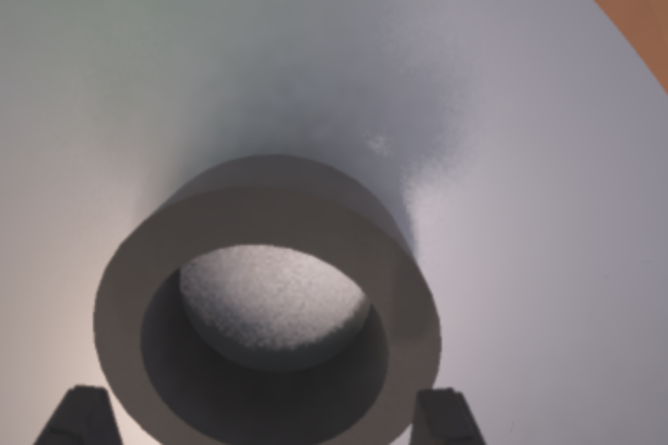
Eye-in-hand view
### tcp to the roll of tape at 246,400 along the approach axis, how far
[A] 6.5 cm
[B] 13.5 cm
[A] 6.5 cm

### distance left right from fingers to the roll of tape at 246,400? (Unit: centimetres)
left by 1.3 cm

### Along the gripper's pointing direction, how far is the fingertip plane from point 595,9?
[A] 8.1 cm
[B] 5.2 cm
[A] 8.1 cm

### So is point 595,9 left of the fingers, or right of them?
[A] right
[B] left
[A] right

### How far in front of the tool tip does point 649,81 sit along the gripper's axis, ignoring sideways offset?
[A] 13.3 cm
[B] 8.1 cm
[B] 8.1 cm

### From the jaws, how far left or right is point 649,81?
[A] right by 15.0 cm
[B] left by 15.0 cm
[A] right by 15.0 cm

